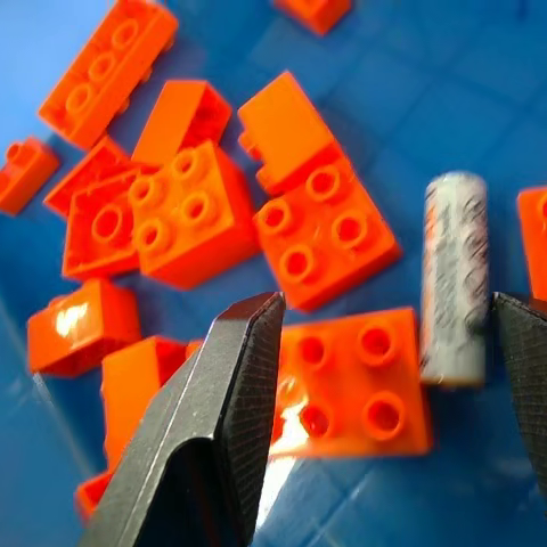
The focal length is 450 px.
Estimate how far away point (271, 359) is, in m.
0.10
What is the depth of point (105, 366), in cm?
12.2
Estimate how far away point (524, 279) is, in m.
0.11
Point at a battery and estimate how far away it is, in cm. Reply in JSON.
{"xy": [456, 199], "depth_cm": 10.4}
